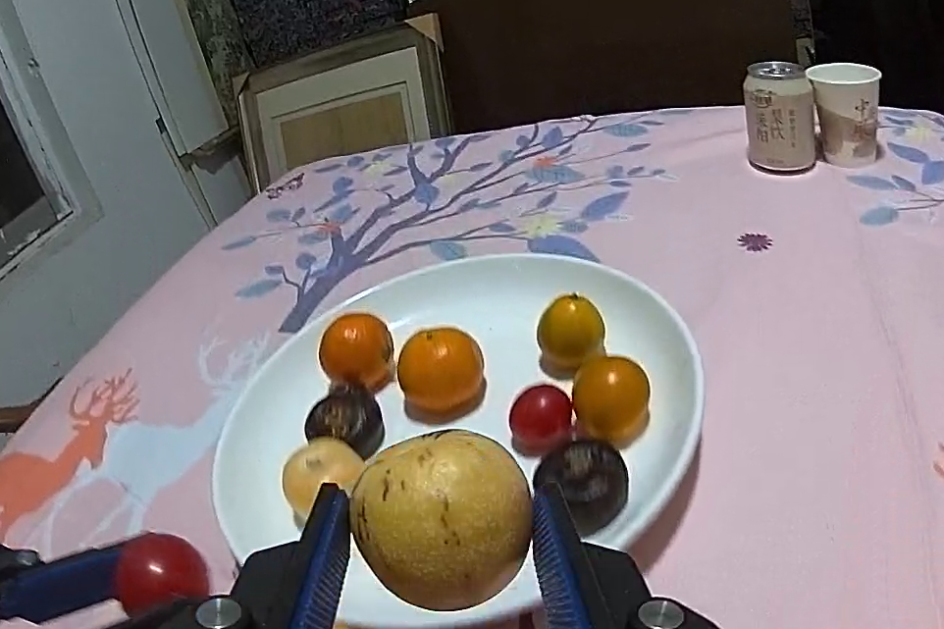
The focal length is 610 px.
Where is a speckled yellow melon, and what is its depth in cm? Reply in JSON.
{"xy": [442, 531], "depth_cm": 10.7}
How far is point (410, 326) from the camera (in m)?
0.40
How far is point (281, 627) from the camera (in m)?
0.08
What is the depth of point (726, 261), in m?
0.39
